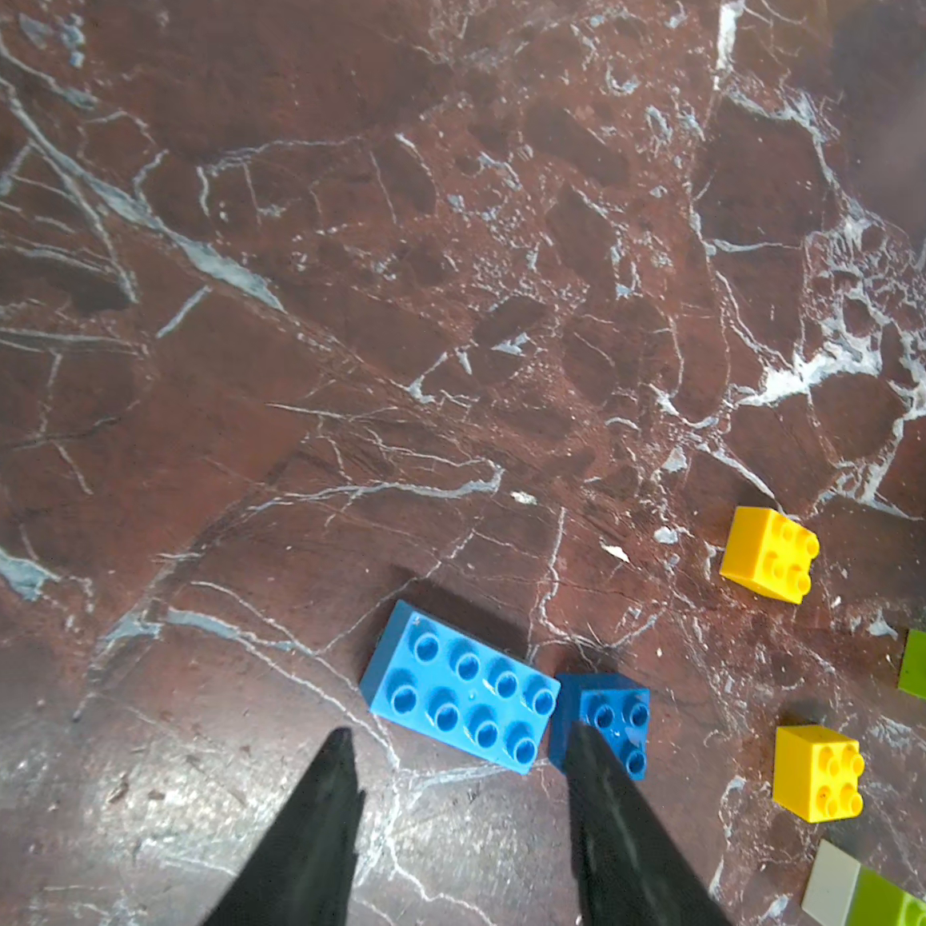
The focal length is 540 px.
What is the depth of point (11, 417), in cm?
15.3
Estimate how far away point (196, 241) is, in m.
0.173
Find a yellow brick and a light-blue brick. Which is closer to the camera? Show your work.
Yellow brick: pixel (767, 556), depth: about 23.6 cm
Light-blue brick: pixel (461, 687), depth: about 18.0 cm
Compare the depths: 18.0 < 23.6
Closer to the camera: light-blue brick
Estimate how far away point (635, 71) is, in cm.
24.4
